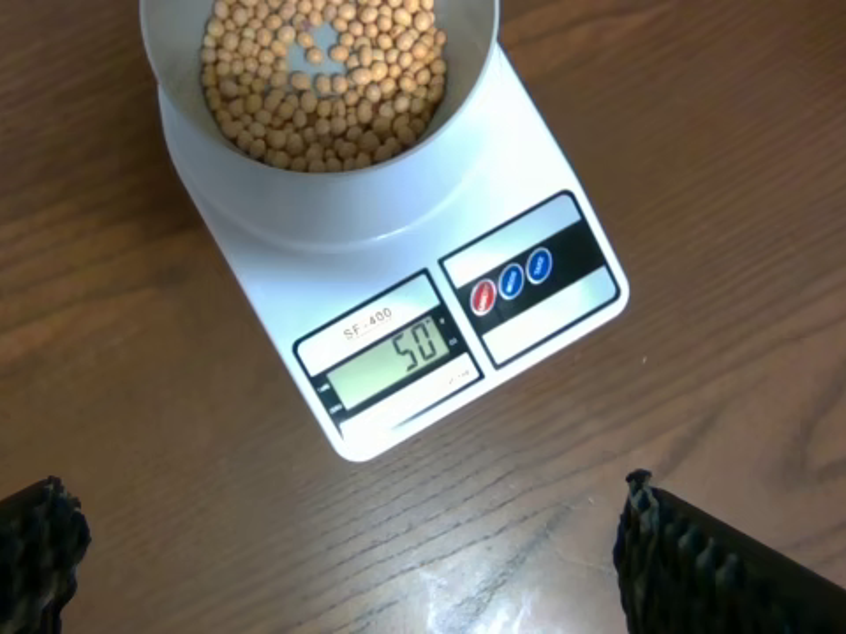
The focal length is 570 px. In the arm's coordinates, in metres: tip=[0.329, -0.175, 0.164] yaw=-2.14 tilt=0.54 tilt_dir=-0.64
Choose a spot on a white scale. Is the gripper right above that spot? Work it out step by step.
White scale: pixel (409, 317)
Spot straight below the gripper: (334, 426)
Gap right in the picture ~ 0.031 m
Gap up in the picture ~ 0.047 m
Picture right, in the arm's axes = (cos(yaw), sin(yaw)) = (cos(-2.14), sin(-2.14)) = (-0.539, -0.842)
Picture up, in the arm's axes = (-sin(yaw), cos(yaw)) = (0.842, -0.539)
Move = gap right * picture right + gap up * picture up = 0.031 * (-0.539, -0.842) + 0.047 * (0.842, -0.539) = (0.023, -0.051) m
Goal = tip + move = (0.329, -0.175) + (0.023, -0.051) = (0.352, -0.226) m
Length of the move = sqrt(0.023**2 + (-0.051)**2) = 0.056 m
Lined up (within 0.02 m)? 0.056 >= 0.02, so no
